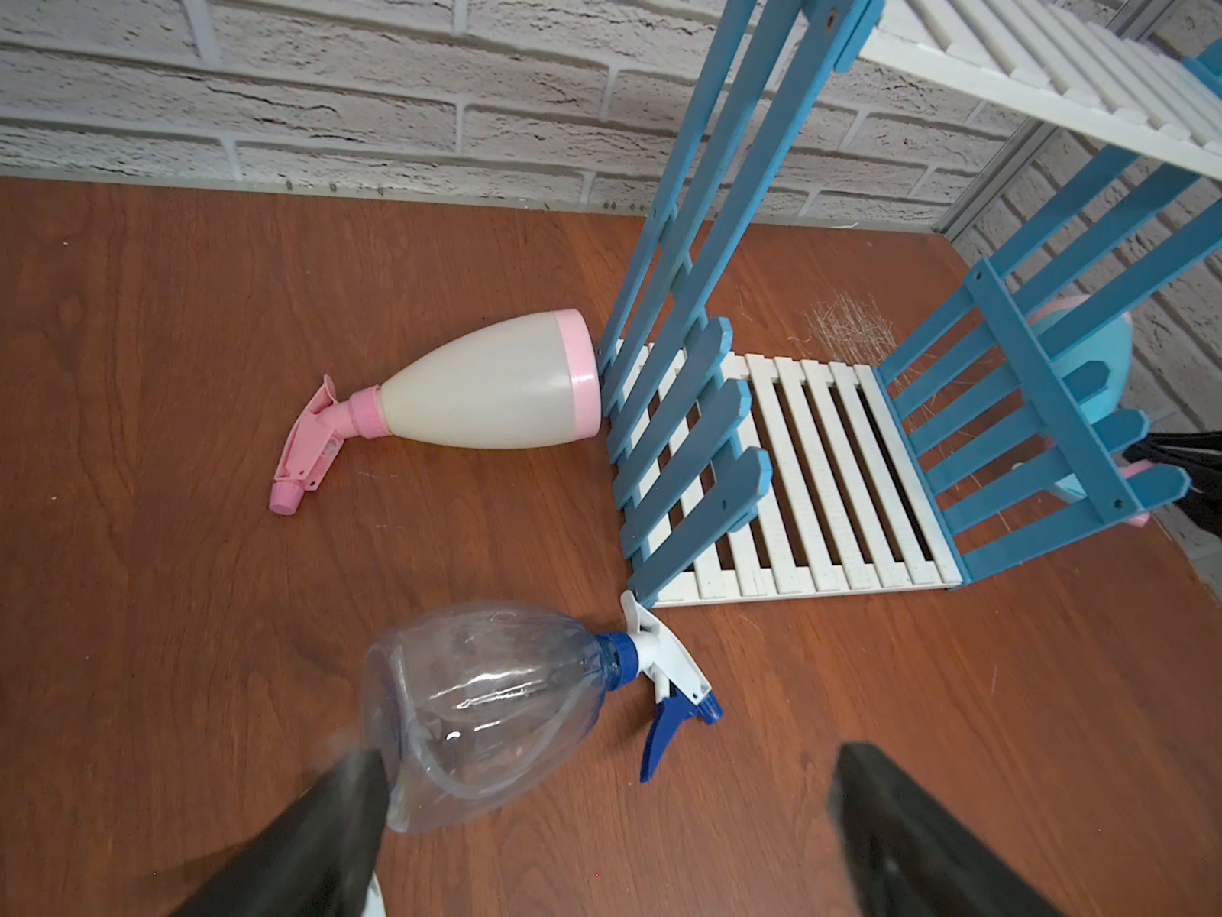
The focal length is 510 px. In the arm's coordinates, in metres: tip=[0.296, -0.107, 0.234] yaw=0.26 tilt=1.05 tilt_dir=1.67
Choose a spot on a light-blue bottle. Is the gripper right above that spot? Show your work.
Light-blue bottle: at (486, 682)
Where the gripper would land: (512, 795)
Gap right in the image ≈ -0.018 m
Gap up in the image ≈ 0.040 m
Image right, in the arm's axes = (cos(yaw), sin(yaw)) = (cos(0.26), sin(0.26)) = (0.966, 0.257)
Image up, in the arm's axes = (-sin(yaw), cos(yaw)) = (-0.257, 0.966)
Move = gap right × image right + gap up × image up = -0.018 × (0.966, 0.257) + 0.040 × (-0.257, 0.966) = (-0.028, 0.034) m
Target = tip + move = (0.296, -0.107) + (-0.028, 0.034) = (0.268, -0.073) m
Length of the move = √((-0.028)² + 0.034²) = 0.044 m
Lined up (within 0.02 m)? 0.044 ≥ 0.02, so no
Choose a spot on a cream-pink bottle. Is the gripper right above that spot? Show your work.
Cream-pink bottle: at (506, 390)
Where the gripper would land: (512, 795)
Gap right in the image ≈ -0.027 m
Gap up in the image ≈ 0.202 m
Image right, in the arm's axes = (cos(yaw), sin(yaw)) = (cos(0.26), sin(0.26)) = (0.966, 0.257)
Image up, in the arm's axes = (-sin(yaw), cos(yaw)) = (-0.257, 0.966)
Move = gap right × image right + gap up × image up = -0.027 × (0.966, 0.257) + 0.202 × (-0.257, 0.966) = (-0.078, 0.188) m
Target = tip + move = (0.296, -0.107) + (-0.078, 0.188) = (0.218, 0.081) m
Length of the move = √((-0.078)² + 0.188²) = 0.204 m
Lined up (within 0.02 m)? 0.204 ≥ 0.02, so no
